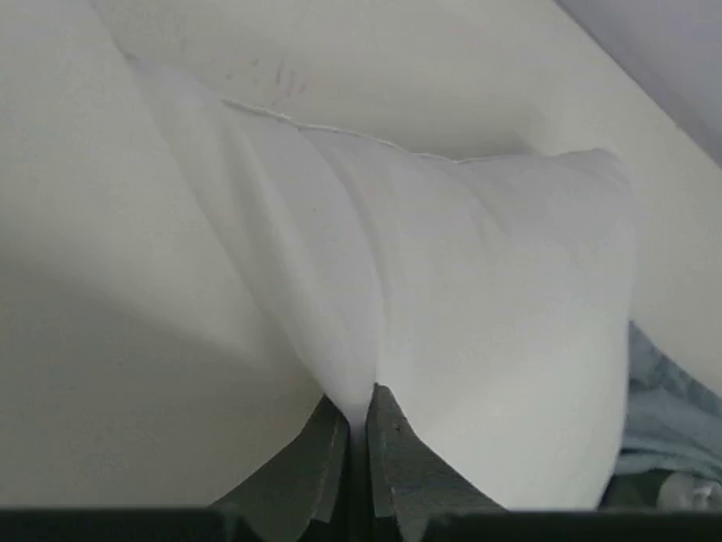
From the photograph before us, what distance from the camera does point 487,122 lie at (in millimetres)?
565

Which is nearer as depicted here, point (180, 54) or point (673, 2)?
point (180, 54)

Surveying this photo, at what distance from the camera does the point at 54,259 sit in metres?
0.37

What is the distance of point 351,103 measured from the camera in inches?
19.49

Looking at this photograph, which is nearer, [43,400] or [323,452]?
[323,452]

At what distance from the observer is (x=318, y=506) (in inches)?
2.95

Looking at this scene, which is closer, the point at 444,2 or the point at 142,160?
the point at 142,160

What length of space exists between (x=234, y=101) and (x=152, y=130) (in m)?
0.08

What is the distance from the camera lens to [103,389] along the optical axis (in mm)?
384

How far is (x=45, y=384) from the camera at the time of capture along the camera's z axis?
1.227 ft

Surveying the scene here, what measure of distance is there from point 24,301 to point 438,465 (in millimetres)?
352

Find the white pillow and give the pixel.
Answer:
[490,282]

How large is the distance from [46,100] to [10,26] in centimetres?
4.8

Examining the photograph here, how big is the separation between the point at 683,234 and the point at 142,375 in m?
0.62

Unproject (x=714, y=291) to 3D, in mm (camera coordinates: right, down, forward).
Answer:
(438, 26, 752)

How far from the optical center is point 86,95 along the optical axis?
1.235ft

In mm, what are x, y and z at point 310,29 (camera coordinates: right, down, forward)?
(-39, -182, 481)

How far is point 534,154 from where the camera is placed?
59.3cm
